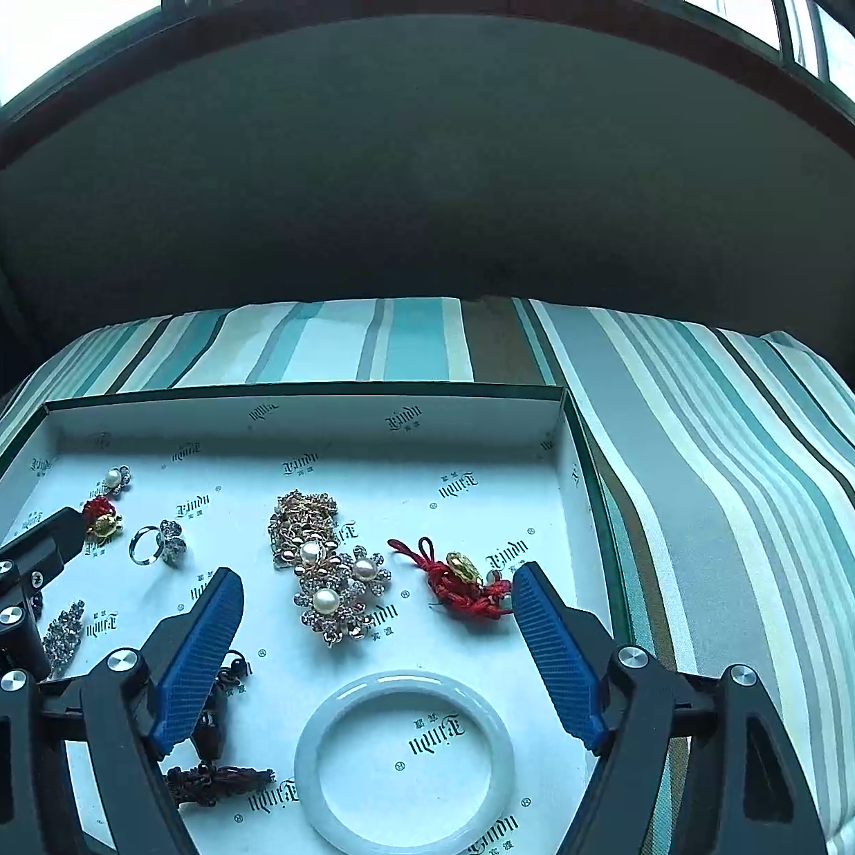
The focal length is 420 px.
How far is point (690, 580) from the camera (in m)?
0.141
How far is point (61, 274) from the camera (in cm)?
56.2
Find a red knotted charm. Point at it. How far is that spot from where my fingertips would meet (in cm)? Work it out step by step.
Where the fingertips would meet: pixel (382, 579), depth: about 12.9 cm
Red knotted charm: pixel (455, 582), depth: about 14.4 cm
Ahead = object depth - fingertip depth = 14.4 - 12.9 = 1.5 cm
Right of the fingertips: about 2.6 cm
Down from the fingertips: about 0.6 cm
Straight-line distance = sqrt(ahead^2 + right^2 + down^2) = sqrt(1.5^2 + 2.6^2 + 0.6^2) = 3.1 cm
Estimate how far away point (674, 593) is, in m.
0.139
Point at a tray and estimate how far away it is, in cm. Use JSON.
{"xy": [482, 470], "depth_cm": 19.3}
